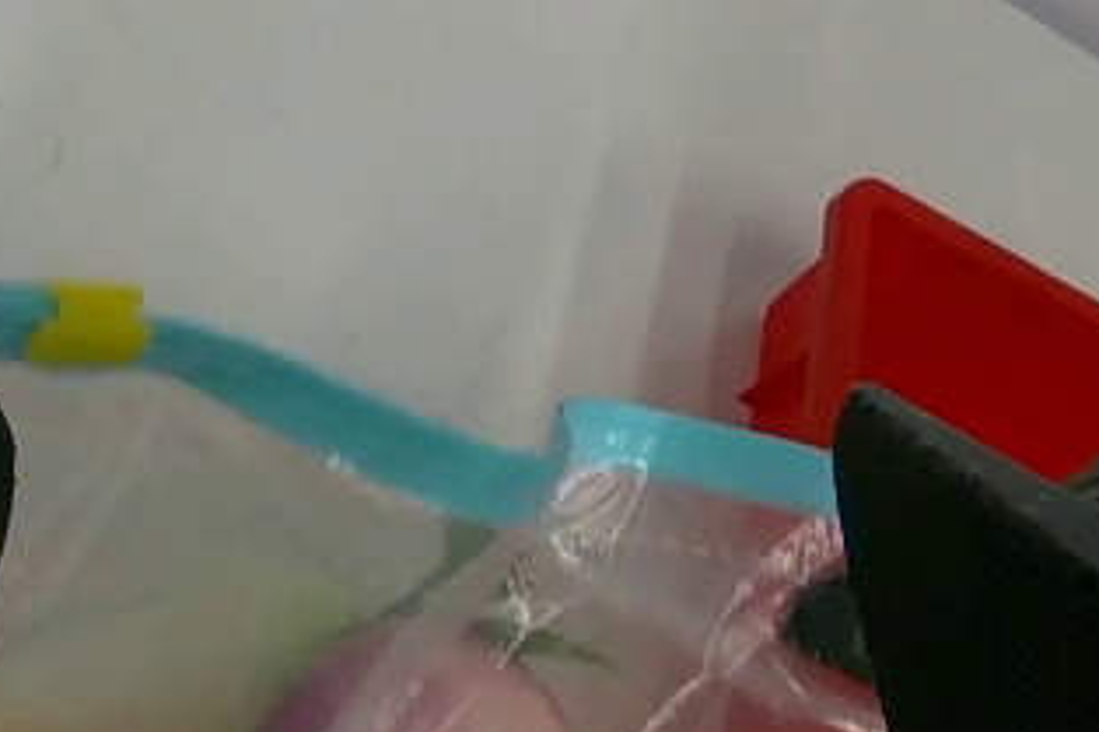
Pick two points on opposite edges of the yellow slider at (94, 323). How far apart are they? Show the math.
Actual span ~ 3.2 cm
Endpoints: (43, 323), (148, 323)
Span in pixels = 148 - 43 = 105 px
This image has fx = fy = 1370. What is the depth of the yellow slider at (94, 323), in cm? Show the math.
Distance from the camera = focal length * actual span / span in pixels = 1370 * 3.2 / 105 = 41.8 cm
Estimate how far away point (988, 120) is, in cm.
68.8
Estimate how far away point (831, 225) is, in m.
0.506
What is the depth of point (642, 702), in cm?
27.1
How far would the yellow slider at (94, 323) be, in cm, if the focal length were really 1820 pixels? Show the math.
Distance from the camera = focal length * actual span / span in pixels = 1820 * 3.2 / 105 = 55.5 cm
